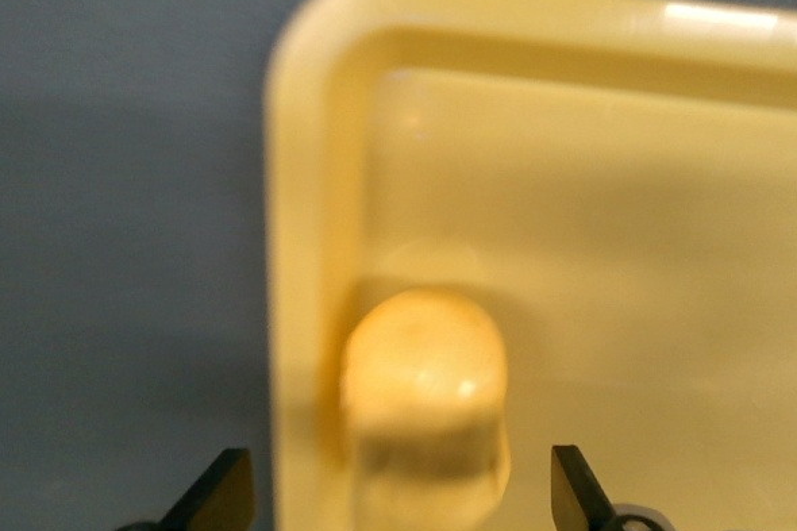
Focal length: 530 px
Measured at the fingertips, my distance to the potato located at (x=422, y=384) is 3.2 centimetres.
